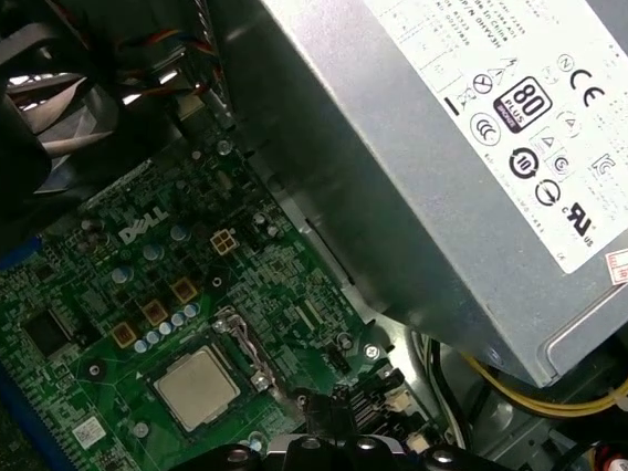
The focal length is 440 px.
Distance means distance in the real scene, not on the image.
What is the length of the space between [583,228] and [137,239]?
196 millimetres

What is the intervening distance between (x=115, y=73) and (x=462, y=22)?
0.437 ft

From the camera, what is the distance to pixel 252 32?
0.111 meters

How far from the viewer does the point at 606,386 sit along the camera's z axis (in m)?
0.247

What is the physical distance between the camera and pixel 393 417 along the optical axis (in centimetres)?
22.1

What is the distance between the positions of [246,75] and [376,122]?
0.241ft

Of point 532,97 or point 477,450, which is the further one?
point 477,450

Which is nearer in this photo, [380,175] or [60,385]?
[380,175]

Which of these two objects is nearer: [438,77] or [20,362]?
[438,77]

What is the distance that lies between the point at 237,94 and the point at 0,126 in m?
0.094

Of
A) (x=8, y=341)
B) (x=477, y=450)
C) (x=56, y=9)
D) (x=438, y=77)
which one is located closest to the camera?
(x=438, y=77)

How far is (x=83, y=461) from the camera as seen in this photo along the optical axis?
213 mm

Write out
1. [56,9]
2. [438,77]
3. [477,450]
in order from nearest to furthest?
[438,77] < [56,9] < [477,450]

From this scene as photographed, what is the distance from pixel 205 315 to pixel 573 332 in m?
0.171

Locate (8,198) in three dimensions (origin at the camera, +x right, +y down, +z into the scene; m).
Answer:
(-0.097, -0.012, 0.134)

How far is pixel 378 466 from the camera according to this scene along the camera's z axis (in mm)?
90

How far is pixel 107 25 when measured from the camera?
143mm

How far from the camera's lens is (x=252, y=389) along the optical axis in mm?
223

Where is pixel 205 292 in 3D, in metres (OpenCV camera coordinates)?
(-0.056, 0.029, 0.224)

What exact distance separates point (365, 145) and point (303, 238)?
0.473ft

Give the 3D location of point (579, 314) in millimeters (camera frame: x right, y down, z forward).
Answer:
(57, 17, 95)

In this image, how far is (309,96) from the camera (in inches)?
4.14

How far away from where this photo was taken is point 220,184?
0.751 feet
